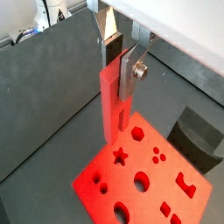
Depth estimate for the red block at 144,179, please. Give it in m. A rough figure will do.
Its depth is about 0.33m.
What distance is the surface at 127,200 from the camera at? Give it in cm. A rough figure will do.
About 29cm.
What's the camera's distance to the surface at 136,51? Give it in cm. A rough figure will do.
Estimated at 11cm.
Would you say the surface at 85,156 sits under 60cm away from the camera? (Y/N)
Y
